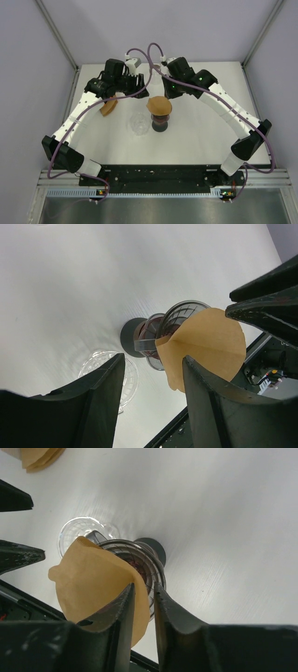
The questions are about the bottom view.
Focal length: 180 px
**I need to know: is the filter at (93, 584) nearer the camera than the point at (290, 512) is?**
Yes.

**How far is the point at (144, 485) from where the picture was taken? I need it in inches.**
15.2 inches.

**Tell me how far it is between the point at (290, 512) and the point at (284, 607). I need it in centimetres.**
19.6 centimetres.

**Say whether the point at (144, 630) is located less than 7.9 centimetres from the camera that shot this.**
No.

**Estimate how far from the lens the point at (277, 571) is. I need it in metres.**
0.375 metres.

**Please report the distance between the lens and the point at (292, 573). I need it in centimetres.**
37.2 centimetres.

